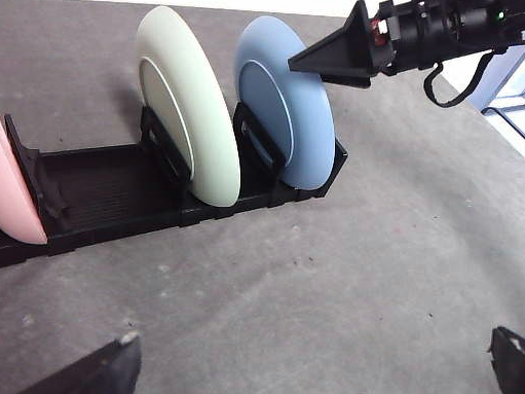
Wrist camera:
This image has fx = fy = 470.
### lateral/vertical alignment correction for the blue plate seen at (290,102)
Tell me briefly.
Move 2.8 cm left and 2.9 cm up.

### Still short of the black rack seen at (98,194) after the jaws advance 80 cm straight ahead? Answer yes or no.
No

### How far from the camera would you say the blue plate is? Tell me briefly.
46.4 cm.

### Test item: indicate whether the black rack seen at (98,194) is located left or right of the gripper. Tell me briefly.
From what I can see, left.

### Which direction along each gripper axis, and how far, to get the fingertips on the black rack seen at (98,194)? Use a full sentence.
The gripper should go 23.0 cm left, 6.4 cm down and 36.8 cm forward.

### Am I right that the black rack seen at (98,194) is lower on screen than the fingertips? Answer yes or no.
No.

